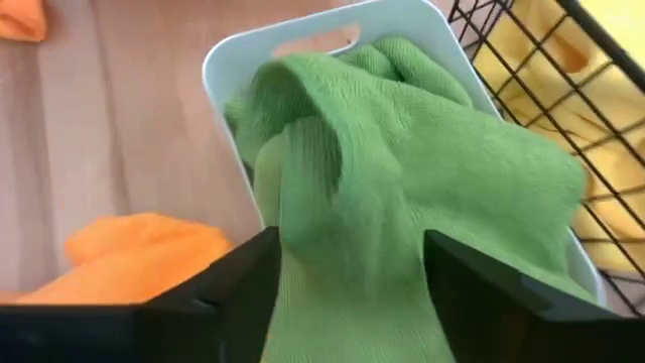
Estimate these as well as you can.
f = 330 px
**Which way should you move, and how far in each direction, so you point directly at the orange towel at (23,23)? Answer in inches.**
left by 9.1 and up by 3.2

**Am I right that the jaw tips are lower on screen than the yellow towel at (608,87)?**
yes

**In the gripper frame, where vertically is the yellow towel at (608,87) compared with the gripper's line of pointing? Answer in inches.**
up by 1.7

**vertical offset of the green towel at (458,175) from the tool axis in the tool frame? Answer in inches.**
up by 0.3

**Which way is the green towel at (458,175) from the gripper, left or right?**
right

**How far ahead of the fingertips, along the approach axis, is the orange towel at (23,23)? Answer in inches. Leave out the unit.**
6.5

